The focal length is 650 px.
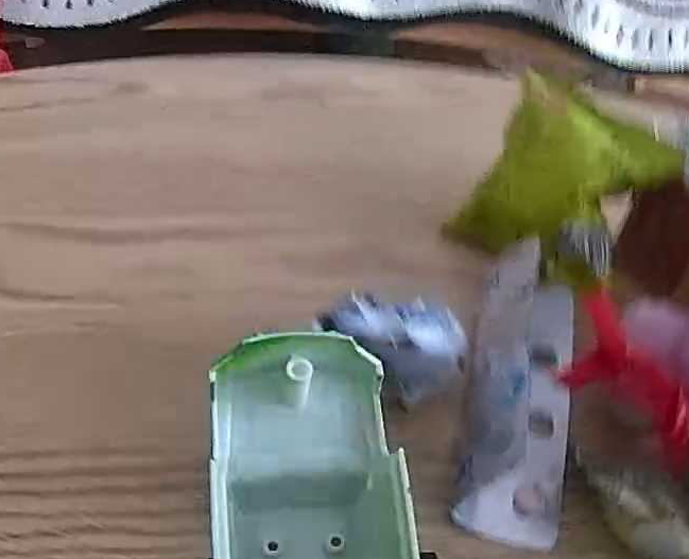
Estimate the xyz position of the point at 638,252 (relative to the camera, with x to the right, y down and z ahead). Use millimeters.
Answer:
(134, -17, 279)

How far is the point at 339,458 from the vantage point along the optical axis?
0.116 metres

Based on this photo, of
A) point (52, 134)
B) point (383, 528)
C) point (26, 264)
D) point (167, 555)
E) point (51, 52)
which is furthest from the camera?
point (51, 52)

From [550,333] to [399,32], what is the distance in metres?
0.815

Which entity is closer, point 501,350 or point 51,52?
point 501,350

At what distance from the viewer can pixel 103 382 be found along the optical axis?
0.654 ft

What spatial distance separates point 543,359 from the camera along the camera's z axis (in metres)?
0.209

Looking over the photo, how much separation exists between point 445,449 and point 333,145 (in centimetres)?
17.6

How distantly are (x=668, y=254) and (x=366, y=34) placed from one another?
0.751 meters

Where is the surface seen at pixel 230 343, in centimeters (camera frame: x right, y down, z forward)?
(-3.8, 2.1, 21.7)

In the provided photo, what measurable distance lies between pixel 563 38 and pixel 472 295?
0.831 metres

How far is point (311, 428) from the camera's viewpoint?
0.399 ft

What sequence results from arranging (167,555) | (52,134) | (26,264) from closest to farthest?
(167,555) < (26,264) < (52,134)

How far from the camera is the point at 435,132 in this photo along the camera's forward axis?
1.134 feet

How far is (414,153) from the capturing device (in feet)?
1.065

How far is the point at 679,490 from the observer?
0.615 feet

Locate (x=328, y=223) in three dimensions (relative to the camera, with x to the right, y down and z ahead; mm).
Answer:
(-7, -24, 273)

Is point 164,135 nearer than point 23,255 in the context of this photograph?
No

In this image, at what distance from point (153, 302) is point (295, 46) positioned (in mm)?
818

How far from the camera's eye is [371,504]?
0.112 meters

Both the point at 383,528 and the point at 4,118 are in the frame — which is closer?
the point at 383,528

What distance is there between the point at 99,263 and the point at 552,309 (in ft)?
0.560

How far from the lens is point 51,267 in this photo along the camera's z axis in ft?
0.780
